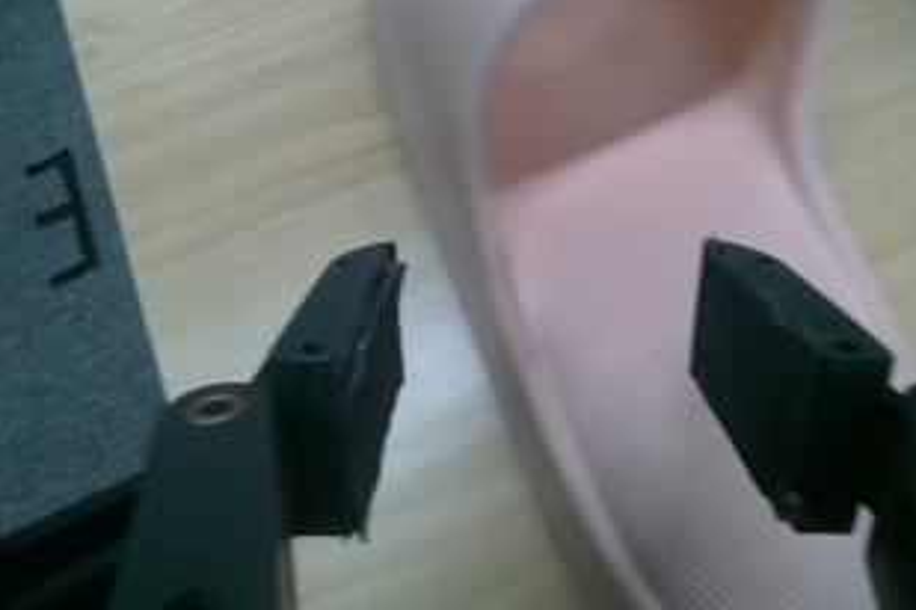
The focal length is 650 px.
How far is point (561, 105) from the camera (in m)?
0.18
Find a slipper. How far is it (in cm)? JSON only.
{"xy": [600, 25], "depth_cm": 18.5}
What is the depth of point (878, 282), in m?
0.17
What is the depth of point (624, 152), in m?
0.18
